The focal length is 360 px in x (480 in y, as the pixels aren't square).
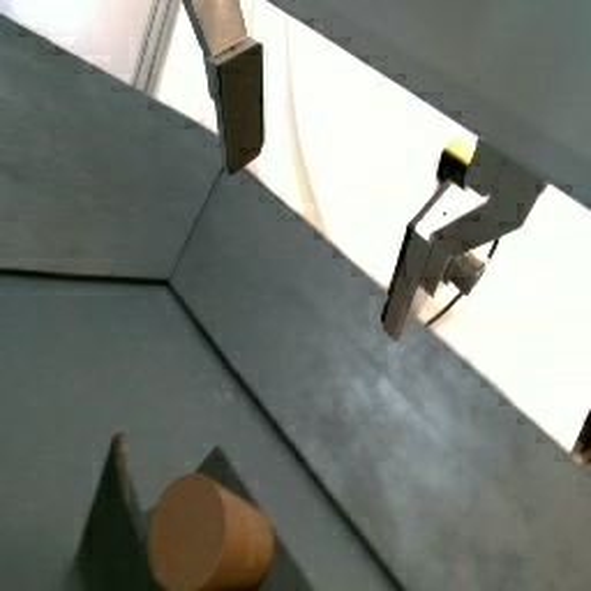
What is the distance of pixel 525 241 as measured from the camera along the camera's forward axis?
49.5cm

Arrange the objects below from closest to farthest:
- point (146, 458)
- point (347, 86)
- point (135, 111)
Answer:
point (146, 458)
point (135, 111)
point (347, 86)

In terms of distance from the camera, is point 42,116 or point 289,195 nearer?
point 42,116

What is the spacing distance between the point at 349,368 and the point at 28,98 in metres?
0.42

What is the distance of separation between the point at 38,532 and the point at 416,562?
0.31 meters

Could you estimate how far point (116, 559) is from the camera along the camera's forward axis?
19.6 centimetres

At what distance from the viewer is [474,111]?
0.232 ft

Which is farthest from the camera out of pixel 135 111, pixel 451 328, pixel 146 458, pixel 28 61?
pixel 451 328

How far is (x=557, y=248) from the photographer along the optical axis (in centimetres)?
47.6

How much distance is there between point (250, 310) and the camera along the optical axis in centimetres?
48.5

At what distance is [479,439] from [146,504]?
335mm

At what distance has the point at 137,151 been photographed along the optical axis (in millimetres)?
495

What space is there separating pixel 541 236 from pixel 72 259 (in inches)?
23.48

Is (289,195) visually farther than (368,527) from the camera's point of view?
Yes

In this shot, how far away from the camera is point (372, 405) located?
413 mm

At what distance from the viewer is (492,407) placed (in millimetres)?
404

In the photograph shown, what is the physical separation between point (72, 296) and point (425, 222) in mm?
401

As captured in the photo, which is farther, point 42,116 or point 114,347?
point 42,116

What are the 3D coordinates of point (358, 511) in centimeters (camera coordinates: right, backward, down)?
(7.1, -36.3, 16.2)

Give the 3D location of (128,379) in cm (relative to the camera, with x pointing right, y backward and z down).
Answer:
(-15.7, -35.2, 6.0)

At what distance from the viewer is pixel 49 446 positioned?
0.858 ft

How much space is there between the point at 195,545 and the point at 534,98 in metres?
0.18

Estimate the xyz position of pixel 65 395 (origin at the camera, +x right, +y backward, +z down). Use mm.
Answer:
(-186, -300, 62)
